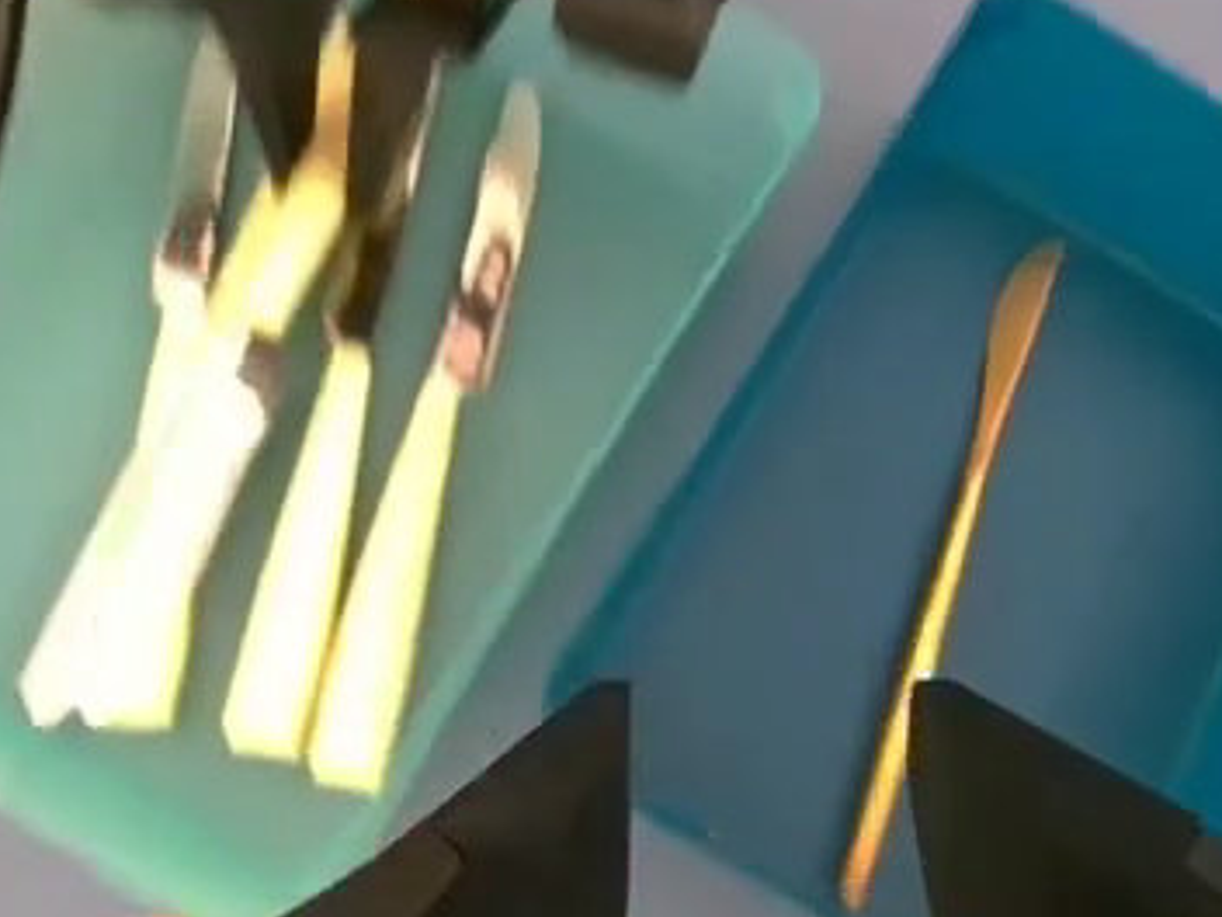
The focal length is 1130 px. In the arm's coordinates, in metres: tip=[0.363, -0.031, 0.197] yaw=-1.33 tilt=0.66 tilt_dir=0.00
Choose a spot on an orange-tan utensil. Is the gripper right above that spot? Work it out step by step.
Orange-tan utensil: pixel (952, 588)
Going straight down, the gripper lands at: (565, 814)
Offset right in the image ≈ 0.113 m
Offset up in the image ≈ 0.064 m
Image right, in the arm's axes = (cos(yaw), sin(yaw)) = (cos(-1.33), sin(-1.33)) = (0.238, -0.971)
Image up, in the arm's axes = (-sin(yaw), cos(yaw)) = (0.971, 0.238)
Move = offset right · image right + offset up · image up = 0.113 · (0.238, -0.971) + 0.064 · (0.971, 0.238) = (0.089, -0.094) m
Target = tip + move = (0.363, -0.031) + (0.089, -0.094) = (0.452, -0.125) m
Distance to move = √(0.089² + (-0.094)²) = 0.129 m
Lined up (within 0.02 m)? 0.129 ≥ 0.02, so no
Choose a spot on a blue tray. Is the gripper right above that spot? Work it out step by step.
Blue tray: pixel (1209, 345)
Going straight down, the gripper lands at: (565, 814)
Offset right in the image ≈ 0.209 m
Offset up in the image ≈ 0.151 m
Image right, in the arm's axes = (cos(yaw), sin(yaw)) = (cos(-1.33), sin(-1.33)) = (0.238, -0.971)
Image up, in the arm's axes = (-sin(yaw), cos(yaw)) = (0.971, 0.238)
Move = offset right · image right + offset up · image up = 0.209 · (0.238, -0.971) + 0.151 · (0.971, 0.238) = (0.196, -0.167) m
Target = tip + move = (0.363, -0.031) + (0.196, -0.167) = (0.559, -0.198) m
Distance to move = √(0.196² + (-0.167)²) = 0.257 m
Lined up (within 0.02 m)? 0.257 ≥ 0.02, so no
